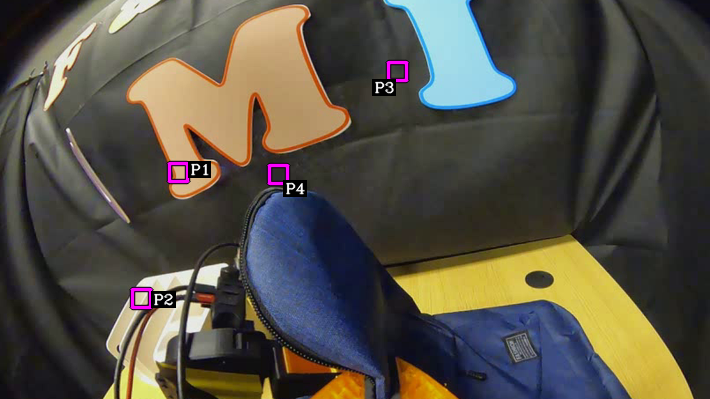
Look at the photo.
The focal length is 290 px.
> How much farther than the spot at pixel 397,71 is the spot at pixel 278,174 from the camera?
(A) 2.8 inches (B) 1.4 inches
A
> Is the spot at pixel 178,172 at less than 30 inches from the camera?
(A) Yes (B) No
A
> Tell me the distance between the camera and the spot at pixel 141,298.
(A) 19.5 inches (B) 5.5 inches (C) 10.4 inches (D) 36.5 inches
A
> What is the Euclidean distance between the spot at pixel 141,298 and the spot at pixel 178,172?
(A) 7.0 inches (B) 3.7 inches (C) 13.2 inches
C
